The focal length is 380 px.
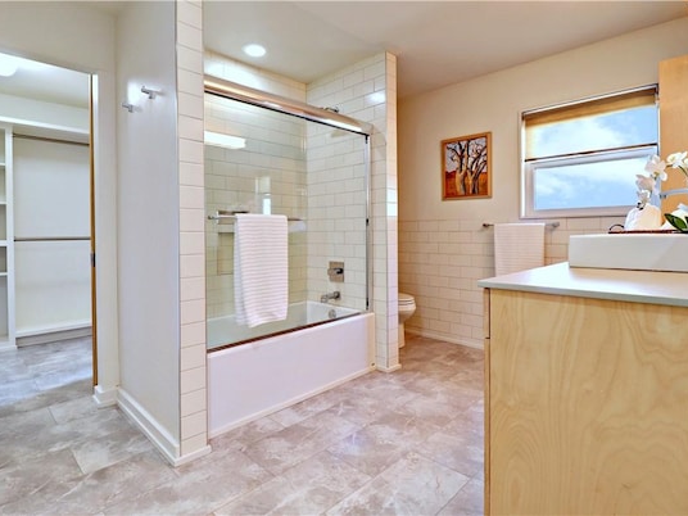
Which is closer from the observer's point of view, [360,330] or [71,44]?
[71,44]

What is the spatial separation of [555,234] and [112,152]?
3228 mm

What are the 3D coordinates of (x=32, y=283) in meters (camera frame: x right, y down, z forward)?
(-2.99, 0.24, 3.50)

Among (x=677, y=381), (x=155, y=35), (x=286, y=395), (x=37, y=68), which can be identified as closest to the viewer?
(x=677, y=381)

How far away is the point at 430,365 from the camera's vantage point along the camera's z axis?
3030mm

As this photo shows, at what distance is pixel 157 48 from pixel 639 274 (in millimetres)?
2197

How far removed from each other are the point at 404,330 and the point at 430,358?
84 cm

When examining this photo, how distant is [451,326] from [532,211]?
4.09ft

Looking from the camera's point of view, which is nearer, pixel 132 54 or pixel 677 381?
pixel 677 381

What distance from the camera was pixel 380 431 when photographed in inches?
78.5

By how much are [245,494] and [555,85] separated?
343 cm

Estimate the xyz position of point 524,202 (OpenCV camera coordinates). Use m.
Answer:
(1.50, -0.47, 3.28)

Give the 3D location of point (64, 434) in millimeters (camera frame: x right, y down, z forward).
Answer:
(-1439, 908, 1891)

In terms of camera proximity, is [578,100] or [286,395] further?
[578,100]

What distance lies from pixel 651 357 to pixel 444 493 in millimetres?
986

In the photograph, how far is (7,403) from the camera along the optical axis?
2.21 meters

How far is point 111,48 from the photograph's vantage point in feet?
7.36

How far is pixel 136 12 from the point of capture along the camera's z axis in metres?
1.99

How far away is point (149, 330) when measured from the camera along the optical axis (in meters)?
1.91

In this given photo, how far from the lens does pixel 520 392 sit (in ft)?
3.64

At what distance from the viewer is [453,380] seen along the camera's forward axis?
2713 millimetres

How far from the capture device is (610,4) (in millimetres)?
2398

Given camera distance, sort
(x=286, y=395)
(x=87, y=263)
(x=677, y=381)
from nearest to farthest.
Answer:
(x=677, y=381) → (x=286, y=395) → (x=87, y=263)
